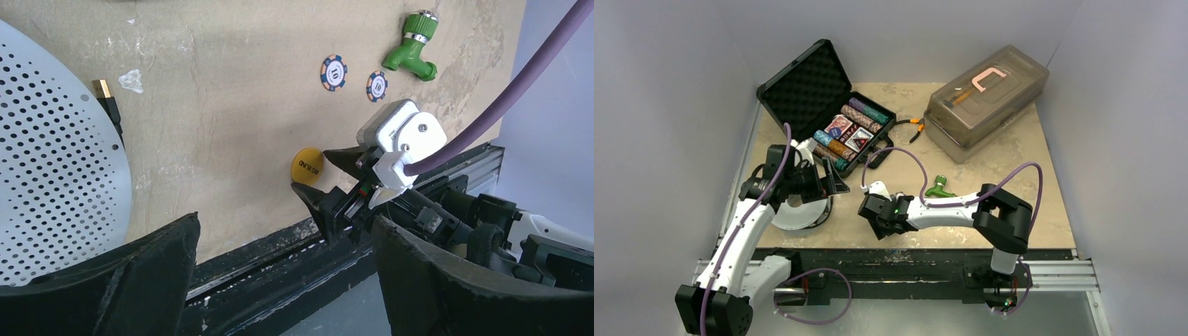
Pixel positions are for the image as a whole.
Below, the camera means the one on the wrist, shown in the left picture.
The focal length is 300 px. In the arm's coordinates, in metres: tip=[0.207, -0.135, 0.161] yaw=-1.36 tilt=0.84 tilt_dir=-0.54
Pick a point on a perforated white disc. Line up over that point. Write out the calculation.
Perforated white disc: pixel (49, 161)
Spot straight below the gripper: (185, 159)
Gap right in the image ~ -0.089 m
Gap up in the image ~ 0.025 m
Image right, in the arm's axes = (cos(yaw), sin(yaw)) = (cos(-1.36), sin(-1.36)) = (0.209, -0.978)
Image up, in the arm's axes = (-sin(yaw), cos(yaw)) = (0.978, 0.209)
Move = gap right * image right + gap up * image up = -0.089 * (0.209, -0.978) + 0.025 * (0.978, 0.209) = (0.006, 0.092) m
Goal = tip + move = (0.207, -0.135) + (0.006, 0.092) = (0.213, -0.043) m
Distance to move = sqrt(0.006**2 + 0.092**2) = 0.092 m
Lined up before the move (within 0.02 m)? 0.092 >= 0.02, so no
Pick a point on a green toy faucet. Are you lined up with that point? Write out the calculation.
Green toy faucet: pixel (413, 49)
Spot straight below the gripper: (185, 159)
Gap right in the image ~ 0.292 m
Gap up in the image ~ 0.112 m
Image right, in the arm's axes = (cos(yaw), sin(yaw)) = (cos(-1.36), sin(-1.36)) = (0.209, -0.978)
Image up, in the arm's axes = (-sin(yaw), cos(yaw)) = (0.978, 0.209)
Move = gap right * image right + gap up * image up = 0.292 * (0.209, -0.978) + 0.112 * (0.978, 0.209) = (0.171, -0.262) m
Goal = tip + move = (0.207, -0.135) + (0.171, -0.262) = (0.378, -0.397) m
Distance to move = sqrt(0.171**2 + (-0.262)**2) = 0.313 m
Lined up (within 0.02 m)? 0.313 >= 0.02, so no
